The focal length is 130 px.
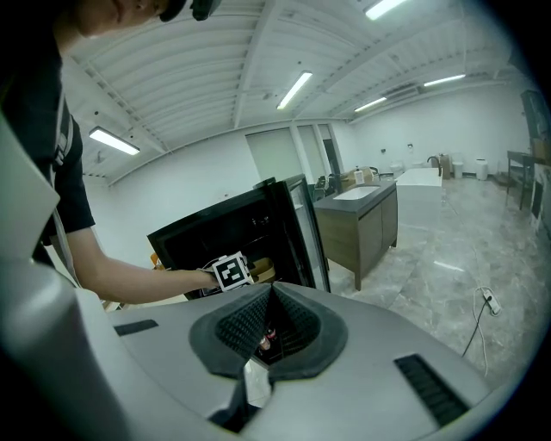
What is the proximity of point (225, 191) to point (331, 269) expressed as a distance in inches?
119.39

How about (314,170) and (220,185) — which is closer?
(220,185)

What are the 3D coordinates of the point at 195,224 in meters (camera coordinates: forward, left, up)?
(0.320, 0.211, -0.016)

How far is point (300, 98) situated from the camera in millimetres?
2635

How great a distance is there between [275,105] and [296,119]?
1.093 metres

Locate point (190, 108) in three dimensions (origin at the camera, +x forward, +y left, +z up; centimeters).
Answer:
(177.7, 158.6, 208.3)

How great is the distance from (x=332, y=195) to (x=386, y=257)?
0.904 m

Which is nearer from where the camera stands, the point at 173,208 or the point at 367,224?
the point at 367,224

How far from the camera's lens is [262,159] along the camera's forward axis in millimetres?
3573

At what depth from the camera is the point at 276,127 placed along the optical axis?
3529mm

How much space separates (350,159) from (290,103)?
3284mm

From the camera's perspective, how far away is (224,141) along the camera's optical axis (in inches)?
121.59

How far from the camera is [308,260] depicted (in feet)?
1.306

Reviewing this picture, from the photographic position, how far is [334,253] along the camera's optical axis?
1109 mm

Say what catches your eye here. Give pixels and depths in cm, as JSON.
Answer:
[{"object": "grey cabinet", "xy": [362, 225], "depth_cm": 79.2}, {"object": "fridge", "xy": [215, 232], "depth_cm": 38.8}]

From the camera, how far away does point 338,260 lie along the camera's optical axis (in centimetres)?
108.2

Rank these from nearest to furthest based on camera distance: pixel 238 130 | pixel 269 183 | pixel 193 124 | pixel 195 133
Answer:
pixel 269 183, pixel 193 124, pixel 195 133, pixel 238 130

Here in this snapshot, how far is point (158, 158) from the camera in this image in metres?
2.542
